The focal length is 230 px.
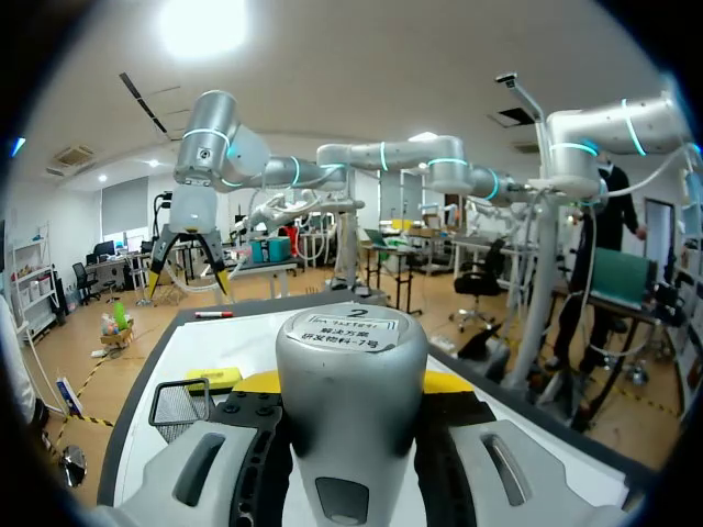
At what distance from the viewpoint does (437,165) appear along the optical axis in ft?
2.033

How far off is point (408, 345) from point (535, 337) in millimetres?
1103

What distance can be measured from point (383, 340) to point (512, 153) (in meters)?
5.256

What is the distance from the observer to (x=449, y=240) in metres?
4.210

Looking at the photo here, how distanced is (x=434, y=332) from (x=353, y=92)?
9.461ft

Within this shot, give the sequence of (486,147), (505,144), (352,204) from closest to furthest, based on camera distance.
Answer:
(352,204) < (505,144) < (486,147)

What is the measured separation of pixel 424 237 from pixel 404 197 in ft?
4.763

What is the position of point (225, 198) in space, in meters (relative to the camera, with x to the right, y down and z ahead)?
(-2.790, -1.565, 4.196)

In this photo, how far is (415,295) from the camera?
124.87 inches

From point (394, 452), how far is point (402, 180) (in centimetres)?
552.0

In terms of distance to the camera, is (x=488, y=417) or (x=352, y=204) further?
(x=352, y=204)

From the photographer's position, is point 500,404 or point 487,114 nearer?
point 500,404

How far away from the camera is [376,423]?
0.060 m

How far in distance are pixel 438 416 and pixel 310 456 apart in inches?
1.91

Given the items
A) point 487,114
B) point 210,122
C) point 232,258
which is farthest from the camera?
point 487,114

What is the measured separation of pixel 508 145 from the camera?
3206mm

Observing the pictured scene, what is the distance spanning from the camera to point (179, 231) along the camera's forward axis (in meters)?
0.284

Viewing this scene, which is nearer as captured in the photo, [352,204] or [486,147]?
[352,204]

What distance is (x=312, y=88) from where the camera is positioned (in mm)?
2068

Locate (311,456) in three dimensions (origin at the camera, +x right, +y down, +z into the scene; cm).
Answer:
(-1.7, 6.8, 6.4)

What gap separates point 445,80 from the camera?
1756 mm

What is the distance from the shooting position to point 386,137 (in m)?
3.786

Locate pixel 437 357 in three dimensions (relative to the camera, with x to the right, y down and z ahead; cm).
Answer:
(17.1, 18.2, 45.1)
